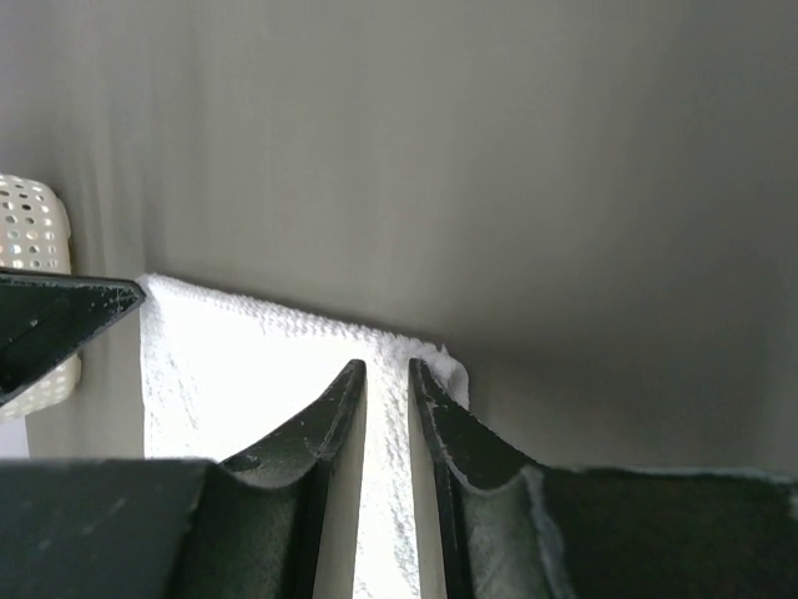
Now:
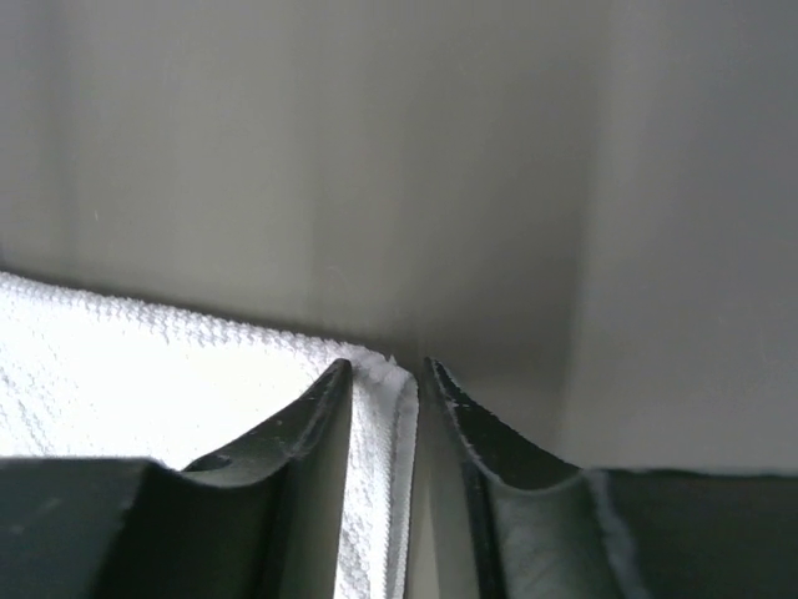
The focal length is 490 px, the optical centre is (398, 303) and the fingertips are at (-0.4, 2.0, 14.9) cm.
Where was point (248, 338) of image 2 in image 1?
[321, 330]
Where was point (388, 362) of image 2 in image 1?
[439, 352]
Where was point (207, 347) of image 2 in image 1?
[291, 337]
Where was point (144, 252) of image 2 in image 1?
[254, 255]
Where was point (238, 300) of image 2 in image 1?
[323, 296]
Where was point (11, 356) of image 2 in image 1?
[173, 344]
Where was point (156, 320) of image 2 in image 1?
[258, 313]
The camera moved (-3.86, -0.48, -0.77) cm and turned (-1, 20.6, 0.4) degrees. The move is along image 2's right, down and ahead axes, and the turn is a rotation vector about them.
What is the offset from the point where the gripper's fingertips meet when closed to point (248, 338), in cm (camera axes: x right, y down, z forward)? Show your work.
In image 1: (321, 330)
Lens distortion: small
With the camera's turn undone = (321, 330) rotated by (1, -20.6, -0.4) degrees = (121, 326)
Shift in x = 121 - 248 = -127 px
Pixels from centre = 121 - 398 = -277 px
Depth = (focal length * move right - pixels from centre * move ahead) / shift = (490 * (-3.86) - (-277) * (-0.77)) / (-127) = (-1891.4 - 213.29) / (-127) = -2104.69 / (-127) = 16.6 cm
Right of the camera = (x - centre x) * depth / focal length = (248 - 398) * 16.6 / 490 = -5.1 cm
Down from the camera = (y - centre y) * depth / focal length = (338 - 303) * 16.6 / 490 = 1.2 cm
Offset = (right, down, depth) - fingertips = (-5.1, 1.2, 16.6) - (-0.4, 2.0, 14.9) = (-4.7, -0.8, 1.7) cm
Would the fingertips close on that exact spot? no
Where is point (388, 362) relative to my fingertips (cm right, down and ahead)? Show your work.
In image 1: (439, 352)
Lens distortion: small
With the camera's turn undone = (439, 352) rotated by (1, -20.6, -0.4) degrees = (260, 345)
Shift in x = 260 - 388 = -128 px
Pixels from centre = 260 - 398 = -138 px
Depth = (focal length * move right - pixels from centre * move ahead) / shift = (490 * (-3.86) - (-138) * (-0.77)) / (-128) = (-1891.4 - 106.26) / (-128) = -1997.66 / (-128) = 15.6 cm
Right of the camera = (x - centre x) * depth / focal length = (388 - 398) * 15.6 / 490 = -0.3 cm
Down from the camera = (y - centre y) * depth / focal length = (362 - 303) * 15.6 / 490 = 1.9 cm
Offset = (right, down, depth) - fingertips = (-0.3, 1.9, 15.6) - (-0.4, 2.0, 14.9) = (0.1, -0.1, 0.7) cm
Would the fingertips close on that exact spot? maybe
